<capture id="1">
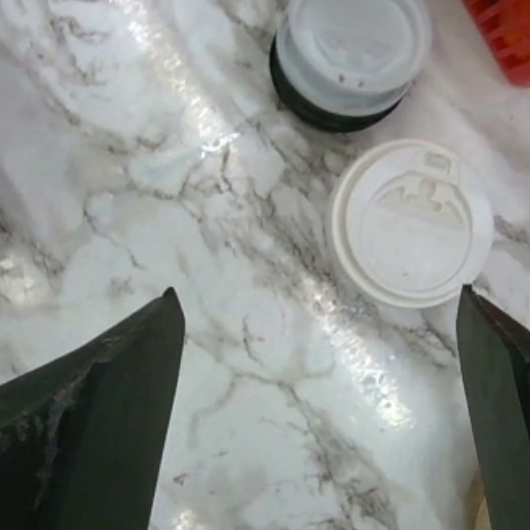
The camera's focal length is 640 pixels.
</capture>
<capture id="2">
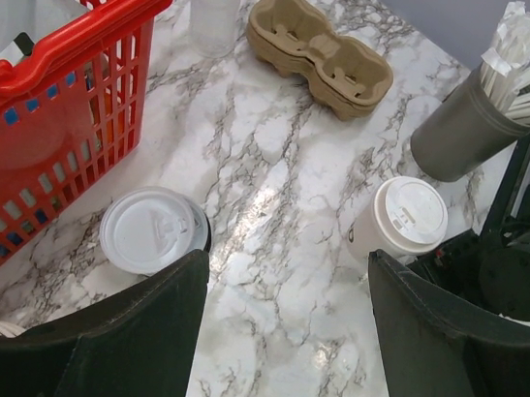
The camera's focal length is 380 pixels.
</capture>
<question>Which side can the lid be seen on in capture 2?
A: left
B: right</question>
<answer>A</answer>
